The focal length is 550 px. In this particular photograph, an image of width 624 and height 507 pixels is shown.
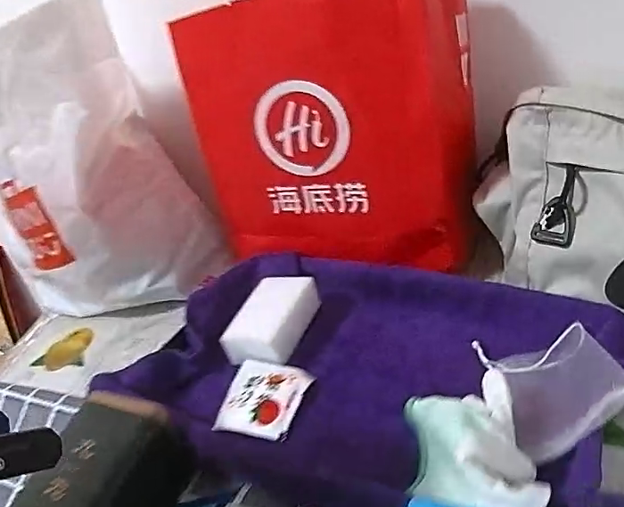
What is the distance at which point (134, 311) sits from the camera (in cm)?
57.2

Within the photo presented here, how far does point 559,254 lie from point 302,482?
0.248 m

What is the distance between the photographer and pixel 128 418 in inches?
13.10

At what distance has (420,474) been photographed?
27.6 cm

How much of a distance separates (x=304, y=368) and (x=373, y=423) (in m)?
0.083

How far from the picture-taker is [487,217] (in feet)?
1.470

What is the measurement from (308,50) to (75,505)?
1.152ft

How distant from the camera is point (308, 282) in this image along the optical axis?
458mm

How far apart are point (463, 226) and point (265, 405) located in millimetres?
231

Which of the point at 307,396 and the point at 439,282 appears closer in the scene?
the point at 307,396

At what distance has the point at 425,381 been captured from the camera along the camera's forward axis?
0.376 meters

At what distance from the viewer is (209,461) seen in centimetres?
34.0

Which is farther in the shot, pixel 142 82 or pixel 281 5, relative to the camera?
pixel 142 82

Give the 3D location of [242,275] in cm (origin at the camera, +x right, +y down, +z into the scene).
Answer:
(-6.5, 1.9, 50.9)

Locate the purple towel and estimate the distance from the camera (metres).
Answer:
(379, 347), 0.420 metres

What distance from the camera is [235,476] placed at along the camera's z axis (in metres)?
0.335

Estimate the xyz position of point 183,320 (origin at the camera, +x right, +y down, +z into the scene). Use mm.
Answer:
(-128, 61, 532)

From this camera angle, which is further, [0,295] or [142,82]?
[0,295]
